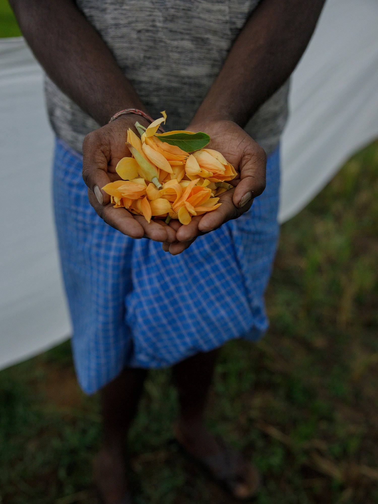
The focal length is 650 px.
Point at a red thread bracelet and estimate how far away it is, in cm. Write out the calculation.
Location: (133, 112)
Edge pixels: (114, 114), (160, 125)
Span in pixels = sqrt((160 - 114)**2 + (125 - 114)**2) = 47 px
True span ~ 6.3 cm
Depth = focal length * true span / span in pixels = 650 * 6.3 / 47 = 87.1 cm
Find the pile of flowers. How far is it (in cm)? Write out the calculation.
Location: (169, 175)
Edge pixels: (106, 184), (235, 175)
Span in pixels = sqrt((235 - 106)**2 + (184 - 175)**2) = 129 px
True span ~ 16.7 cm
Depth = focal length * true span / span in pixels = 650 * 16.7 / 129 = 84.1 cm
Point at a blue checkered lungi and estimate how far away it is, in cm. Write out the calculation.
Location: (158, 282)
Edge pixels: (65, 284), (267, 278)
Span in pixels = sqrt((267 - 65)**2 + (284 - 278)**2) = 202 px
True span ~ 30.6 cm
Depth = focal length * true span / span in pixels = 650 * 30.6 / 202 = 98.5 cm
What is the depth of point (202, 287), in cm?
96.5
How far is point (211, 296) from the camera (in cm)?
96.9
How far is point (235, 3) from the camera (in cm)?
88.3
